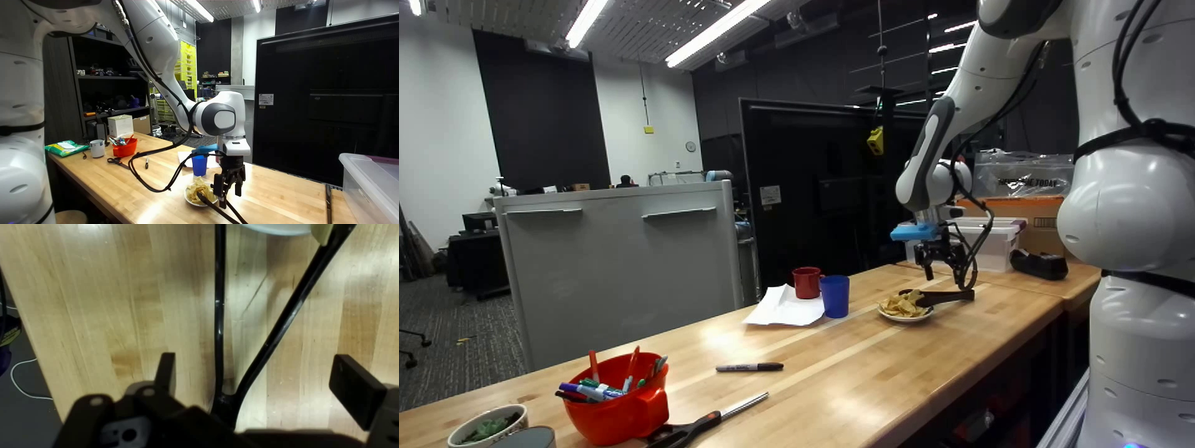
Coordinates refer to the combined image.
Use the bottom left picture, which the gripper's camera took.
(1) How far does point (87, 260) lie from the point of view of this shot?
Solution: 20.7 centimeters from the camera.
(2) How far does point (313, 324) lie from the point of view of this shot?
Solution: 20.7 centimeters from the camera.
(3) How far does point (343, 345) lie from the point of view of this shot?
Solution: 21.1 centimeters from the camera.
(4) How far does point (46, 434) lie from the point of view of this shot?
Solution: 174.5 centimeters from the camera.
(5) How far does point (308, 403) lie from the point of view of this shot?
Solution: 23.9 centimeters from the camera.
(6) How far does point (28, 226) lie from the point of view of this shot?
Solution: 20.1 centimeters from the camera.
